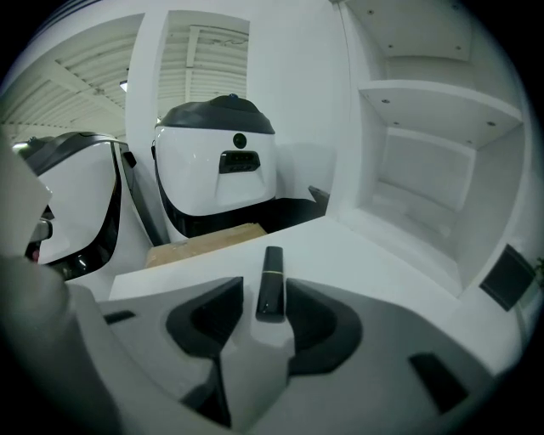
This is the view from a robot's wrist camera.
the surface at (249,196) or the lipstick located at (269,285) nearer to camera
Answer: lipstick located at (269,285)
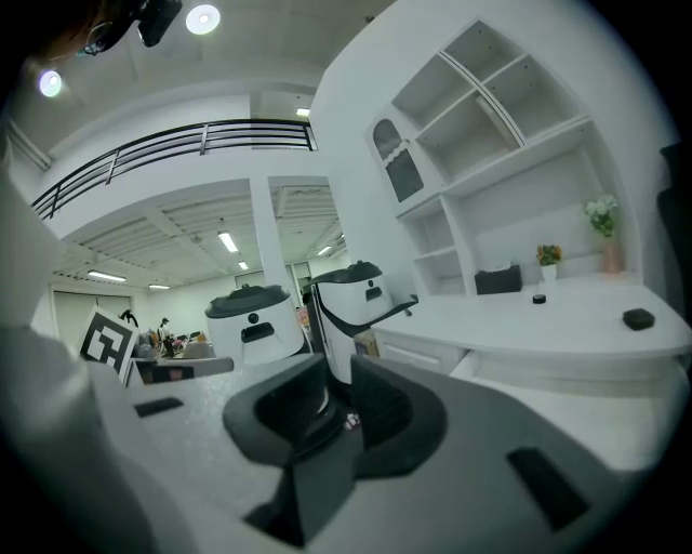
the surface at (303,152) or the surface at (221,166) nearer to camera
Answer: surface at (221,166)
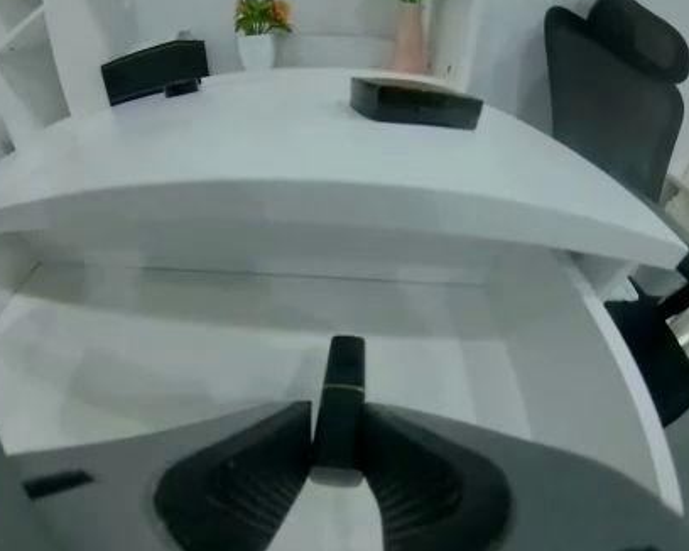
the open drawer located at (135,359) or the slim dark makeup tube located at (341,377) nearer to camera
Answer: slim dark makeup tube
